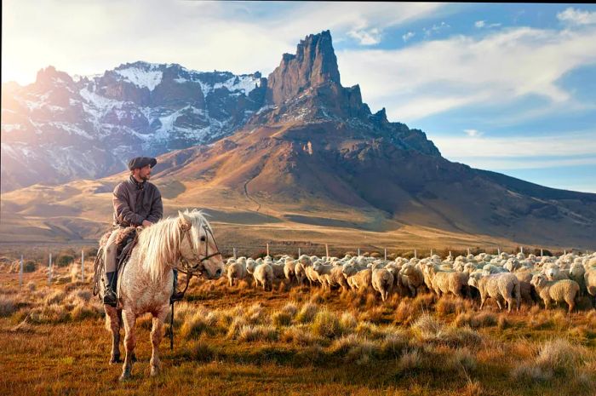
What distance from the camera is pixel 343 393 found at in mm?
6441

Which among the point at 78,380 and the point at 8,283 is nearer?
the point at 78,380

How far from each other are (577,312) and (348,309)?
23.9 feet

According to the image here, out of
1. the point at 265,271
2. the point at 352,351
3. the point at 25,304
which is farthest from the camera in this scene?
the point at 265,271

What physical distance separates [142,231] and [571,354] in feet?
26.6

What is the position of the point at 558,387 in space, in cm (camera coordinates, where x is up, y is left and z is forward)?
(-292, -403, 646)

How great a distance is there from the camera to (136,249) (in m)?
7.57

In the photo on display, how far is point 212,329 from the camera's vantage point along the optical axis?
10586mm

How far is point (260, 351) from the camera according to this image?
337 inches

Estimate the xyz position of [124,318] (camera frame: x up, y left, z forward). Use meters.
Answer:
(-2.09, 3.02, 7.29)

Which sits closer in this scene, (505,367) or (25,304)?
(505,367)

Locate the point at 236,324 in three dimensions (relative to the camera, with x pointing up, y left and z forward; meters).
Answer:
(-3.14, 1.53, 10.37)

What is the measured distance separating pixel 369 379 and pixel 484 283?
9.29 meters

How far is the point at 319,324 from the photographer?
995 cm

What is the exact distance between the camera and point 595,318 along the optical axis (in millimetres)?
11797

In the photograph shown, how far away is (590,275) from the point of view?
1409 centimetres

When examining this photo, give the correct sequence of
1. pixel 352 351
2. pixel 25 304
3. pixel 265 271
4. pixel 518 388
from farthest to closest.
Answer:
pixel 265 271 > pixel 25 304 > pixel 352 351 > pixel 518 388

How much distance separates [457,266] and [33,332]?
56.4ft

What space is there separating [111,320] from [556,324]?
455 inches

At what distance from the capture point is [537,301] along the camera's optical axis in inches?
592

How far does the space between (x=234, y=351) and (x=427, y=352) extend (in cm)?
391

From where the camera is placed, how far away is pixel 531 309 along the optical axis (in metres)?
13.4

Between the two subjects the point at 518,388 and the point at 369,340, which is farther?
the point at 369,340
